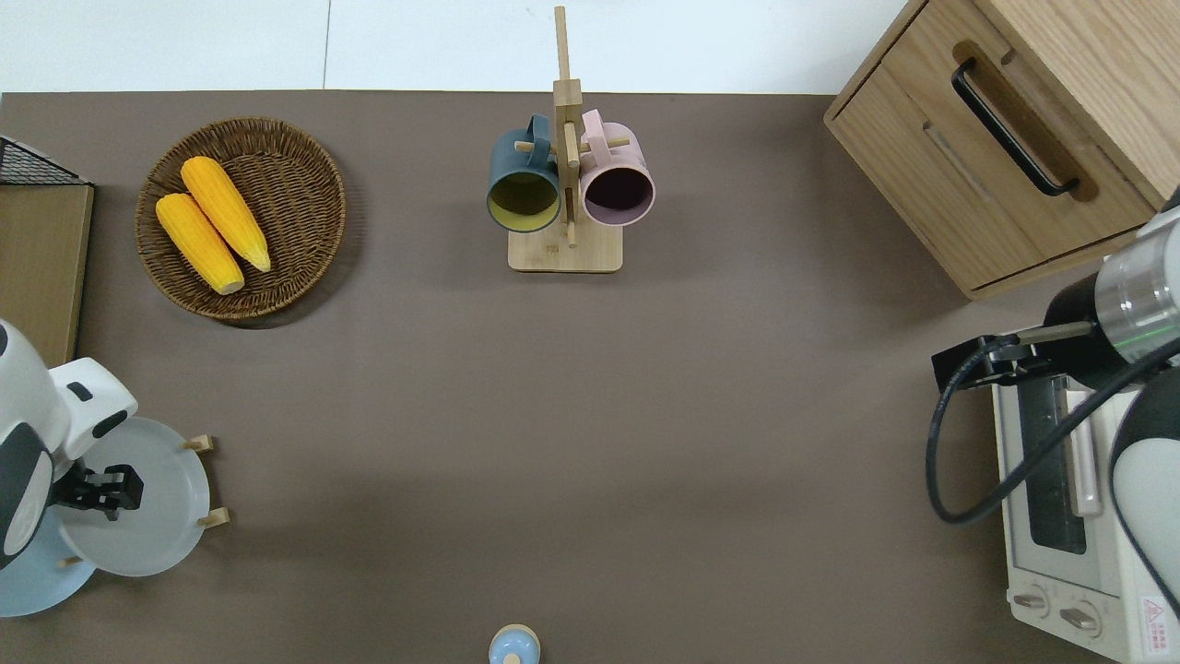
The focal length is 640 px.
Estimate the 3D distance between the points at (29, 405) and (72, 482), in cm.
16.7
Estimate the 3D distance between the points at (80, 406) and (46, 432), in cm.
5.5
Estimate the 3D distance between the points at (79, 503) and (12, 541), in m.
0.214
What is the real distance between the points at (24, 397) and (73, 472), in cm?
16.6
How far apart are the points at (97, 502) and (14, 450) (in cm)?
24.5
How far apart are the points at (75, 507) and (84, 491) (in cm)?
3.1
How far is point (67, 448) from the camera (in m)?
0.518
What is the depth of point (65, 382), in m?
0.543
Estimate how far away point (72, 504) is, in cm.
60.2
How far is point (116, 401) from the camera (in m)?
0.557
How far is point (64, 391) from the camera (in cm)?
53.8
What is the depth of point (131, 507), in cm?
64.1
